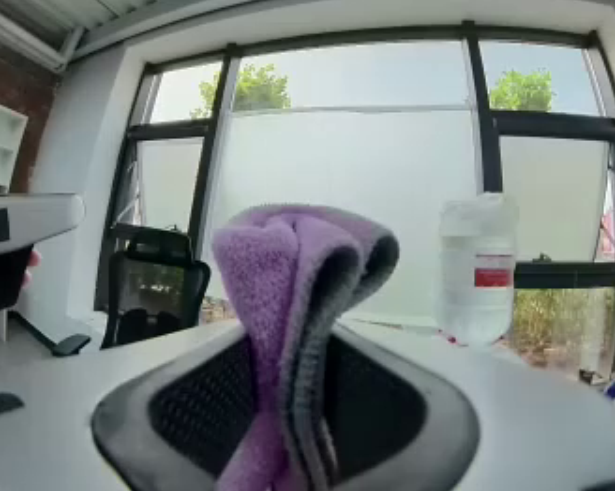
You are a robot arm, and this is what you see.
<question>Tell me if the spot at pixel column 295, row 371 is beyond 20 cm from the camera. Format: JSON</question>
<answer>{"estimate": false}</answer>
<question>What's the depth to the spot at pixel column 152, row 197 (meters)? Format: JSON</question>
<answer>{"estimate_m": 2.029}</answer>
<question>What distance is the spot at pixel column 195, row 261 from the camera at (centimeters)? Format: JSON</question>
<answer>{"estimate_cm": 142.5}</answer>
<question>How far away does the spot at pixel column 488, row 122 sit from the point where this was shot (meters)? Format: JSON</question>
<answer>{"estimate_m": 1.245}</answer>
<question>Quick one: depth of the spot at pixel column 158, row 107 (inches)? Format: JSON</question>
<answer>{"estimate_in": 80.0}</answer>
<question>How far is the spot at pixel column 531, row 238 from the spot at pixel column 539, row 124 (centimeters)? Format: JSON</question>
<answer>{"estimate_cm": 60.7}</answer>
